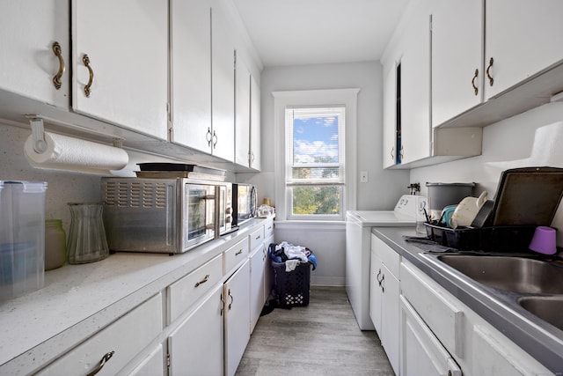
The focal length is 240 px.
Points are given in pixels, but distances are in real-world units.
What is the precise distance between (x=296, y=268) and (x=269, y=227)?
0.51 m

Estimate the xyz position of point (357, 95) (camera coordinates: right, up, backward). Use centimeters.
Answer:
(92, 111, -284)

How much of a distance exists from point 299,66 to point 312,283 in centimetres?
264

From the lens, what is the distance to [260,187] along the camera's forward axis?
2.97m

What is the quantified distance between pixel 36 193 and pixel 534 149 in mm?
1998

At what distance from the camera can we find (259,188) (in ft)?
9.77

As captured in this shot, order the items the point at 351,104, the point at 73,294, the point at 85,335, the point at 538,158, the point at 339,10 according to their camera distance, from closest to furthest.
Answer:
the point at 85,335 → the point at 73,294 → the point at 538,158 → the point at 339,10 → the point at 351,104

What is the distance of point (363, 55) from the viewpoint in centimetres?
270

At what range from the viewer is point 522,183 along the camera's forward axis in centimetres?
104

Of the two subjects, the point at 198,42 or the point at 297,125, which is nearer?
the point at 198,42

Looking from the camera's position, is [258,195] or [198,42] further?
[258,195]

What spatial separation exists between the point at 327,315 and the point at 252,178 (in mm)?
1720

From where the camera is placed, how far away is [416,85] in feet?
5.93

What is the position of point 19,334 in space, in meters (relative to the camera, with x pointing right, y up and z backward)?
(-0.50, -0.28, -0.45)

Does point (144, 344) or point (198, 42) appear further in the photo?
point (198, 42)

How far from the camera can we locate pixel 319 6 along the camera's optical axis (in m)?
1.95

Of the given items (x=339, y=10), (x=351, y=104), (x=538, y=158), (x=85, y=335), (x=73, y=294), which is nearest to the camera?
(x=85, y=335)

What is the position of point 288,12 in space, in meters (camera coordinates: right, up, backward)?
(0.06, 1.50, -2.03)

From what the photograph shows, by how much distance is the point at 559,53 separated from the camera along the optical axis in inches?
28.6

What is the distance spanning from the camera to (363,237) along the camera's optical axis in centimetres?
191

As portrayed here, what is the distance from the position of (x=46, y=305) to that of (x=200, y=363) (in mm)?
668

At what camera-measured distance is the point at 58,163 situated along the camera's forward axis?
74 cm

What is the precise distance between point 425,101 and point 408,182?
4.30ft
